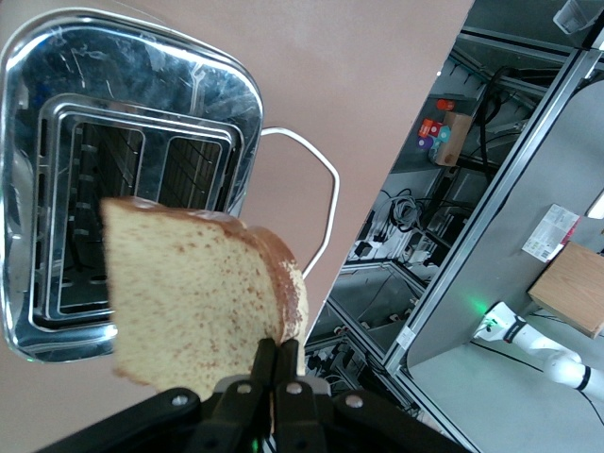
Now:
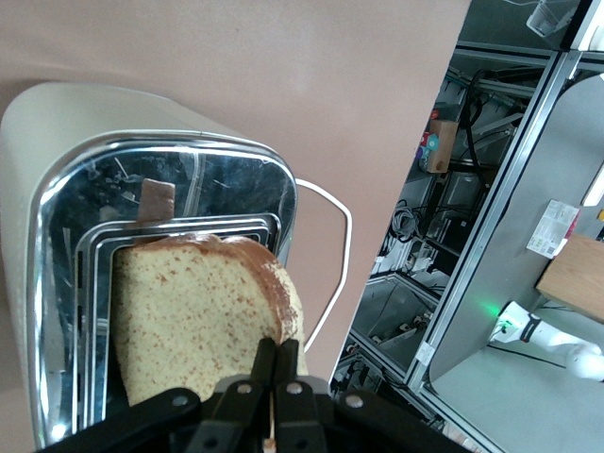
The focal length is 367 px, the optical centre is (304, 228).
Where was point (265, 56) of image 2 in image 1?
out of view
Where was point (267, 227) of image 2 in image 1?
[231, 141]
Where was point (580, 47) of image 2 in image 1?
[601, 47]
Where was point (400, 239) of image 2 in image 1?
[400, 228]
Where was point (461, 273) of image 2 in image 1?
[450, 265]
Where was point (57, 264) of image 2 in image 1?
[20, 121]
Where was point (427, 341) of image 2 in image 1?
[409, 326]
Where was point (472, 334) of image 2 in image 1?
[455, 327]
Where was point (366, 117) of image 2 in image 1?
[363, 80]
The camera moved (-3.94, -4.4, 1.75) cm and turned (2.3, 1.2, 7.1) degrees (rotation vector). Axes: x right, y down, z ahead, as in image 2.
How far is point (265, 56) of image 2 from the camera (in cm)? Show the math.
In image 1: out of view, so can't triangulate
Depth by eye: about 38.1 cm
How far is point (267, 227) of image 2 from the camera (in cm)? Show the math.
In image 1: (231, 141)
Lens distortion: small
With the camera's turn undone = (231, 141) rotated by (-2.3, -1.2, -7.1) degrees = (214, 166)
Shift in y = 166 - 227 = -61 px
Pixels from centre = 166 - 228 = -62 px
Depth = (focal length * move down - pixels from centre * move ahead) / shift = (367 * (-4.4) - (-62) * 1.75) / (-61) = (-1614.8 - (-108.5)) / (-61) = -1506.3 / (-61) = 24.7 cm
